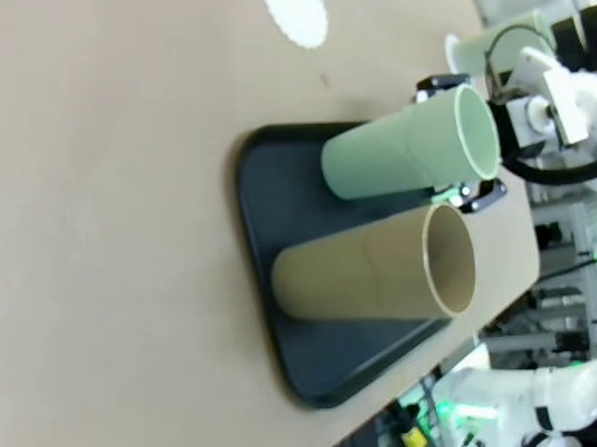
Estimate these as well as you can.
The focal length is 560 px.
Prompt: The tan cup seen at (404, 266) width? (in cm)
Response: 7.1 centimetres.

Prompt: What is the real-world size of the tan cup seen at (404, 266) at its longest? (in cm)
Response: 16.7 centimetres.

